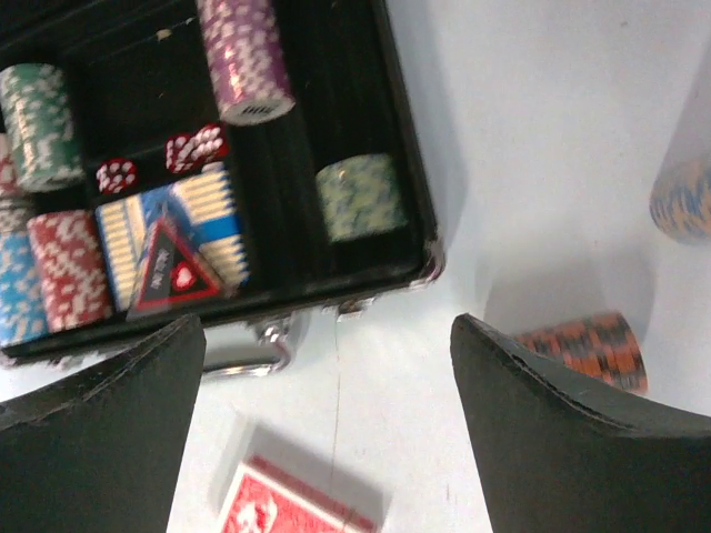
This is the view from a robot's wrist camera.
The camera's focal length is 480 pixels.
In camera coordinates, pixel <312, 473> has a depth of eleven inches.
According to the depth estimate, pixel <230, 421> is twelve inches from the camera.
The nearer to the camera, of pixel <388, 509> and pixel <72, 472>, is pixel <72, 472>.
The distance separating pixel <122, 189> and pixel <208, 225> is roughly three inches.
